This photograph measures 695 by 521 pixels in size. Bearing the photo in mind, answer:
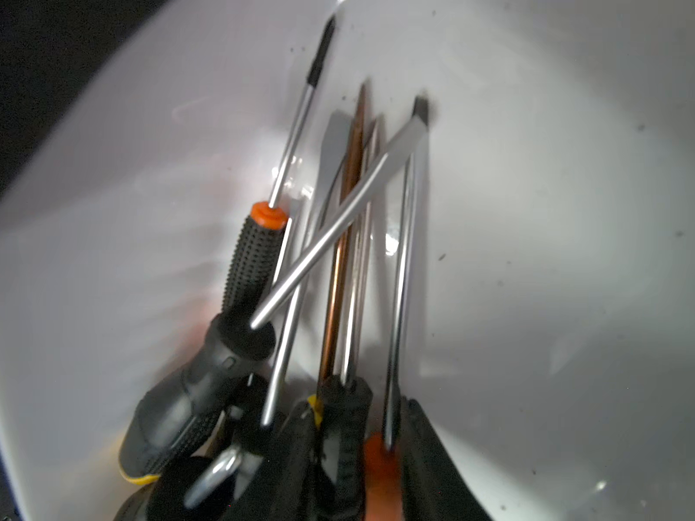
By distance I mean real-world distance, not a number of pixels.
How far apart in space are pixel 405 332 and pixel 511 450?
0.174 feet

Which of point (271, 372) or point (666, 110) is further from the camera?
point (271, 372)

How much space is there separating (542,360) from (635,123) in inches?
2.55

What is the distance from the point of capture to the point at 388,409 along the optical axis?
10.1cm

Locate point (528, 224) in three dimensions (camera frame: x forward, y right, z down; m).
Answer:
(0.083, 0.052, -0.010)

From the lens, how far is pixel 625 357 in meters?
0.08

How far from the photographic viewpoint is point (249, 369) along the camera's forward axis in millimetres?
99

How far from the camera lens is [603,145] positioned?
0.237ft

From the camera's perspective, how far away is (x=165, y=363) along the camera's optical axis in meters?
0.11

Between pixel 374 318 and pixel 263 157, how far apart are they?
2.60 inches

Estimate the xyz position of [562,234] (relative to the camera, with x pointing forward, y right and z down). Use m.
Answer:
(0.080, 0.060, -0.007)

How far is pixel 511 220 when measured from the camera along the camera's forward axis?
85 millimetres

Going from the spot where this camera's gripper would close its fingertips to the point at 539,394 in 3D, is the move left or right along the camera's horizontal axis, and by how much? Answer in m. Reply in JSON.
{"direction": "right", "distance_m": 0.060}

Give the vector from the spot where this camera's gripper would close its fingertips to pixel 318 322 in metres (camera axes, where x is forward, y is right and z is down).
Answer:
(0.018, -0.014, -0.027)

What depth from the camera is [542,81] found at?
7.5 cm

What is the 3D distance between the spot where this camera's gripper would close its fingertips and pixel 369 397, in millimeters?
8

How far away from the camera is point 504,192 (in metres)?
0.08

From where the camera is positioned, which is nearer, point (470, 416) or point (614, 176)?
point (614, 176)

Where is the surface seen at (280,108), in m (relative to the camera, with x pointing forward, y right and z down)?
(0.097, -0.022, -0.047)

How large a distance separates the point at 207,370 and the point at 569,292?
0.11 m

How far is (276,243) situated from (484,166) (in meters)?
0.07

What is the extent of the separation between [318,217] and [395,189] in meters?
0.03

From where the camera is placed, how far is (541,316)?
0.287 feet
